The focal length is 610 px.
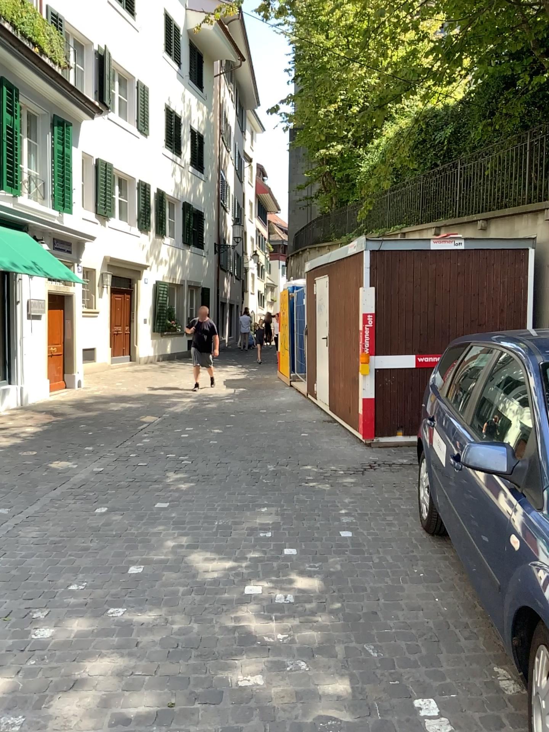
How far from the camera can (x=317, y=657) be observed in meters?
2.81

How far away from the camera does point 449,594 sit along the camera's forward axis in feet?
11.3

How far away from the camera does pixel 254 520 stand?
4.66m

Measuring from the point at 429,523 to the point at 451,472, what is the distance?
1.35 m

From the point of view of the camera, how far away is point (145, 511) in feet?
16.0

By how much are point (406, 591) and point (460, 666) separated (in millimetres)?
771

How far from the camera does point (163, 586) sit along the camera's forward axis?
11.8ft

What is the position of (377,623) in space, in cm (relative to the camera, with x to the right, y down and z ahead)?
(52, 132, 312)

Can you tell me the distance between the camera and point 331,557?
3.98 meters

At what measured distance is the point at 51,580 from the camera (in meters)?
3.69

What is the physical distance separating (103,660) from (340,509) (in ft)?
8.13

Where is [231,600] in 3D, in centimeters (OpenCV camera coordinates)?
(-24, 132, 340)

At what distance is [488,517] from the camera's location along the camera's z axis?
97.8 inches

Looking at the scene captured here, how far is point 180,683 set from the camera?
2.61m

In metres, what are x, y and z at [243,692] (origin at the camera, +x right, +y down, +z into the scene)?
(-0.14, 1.36, 2.54)
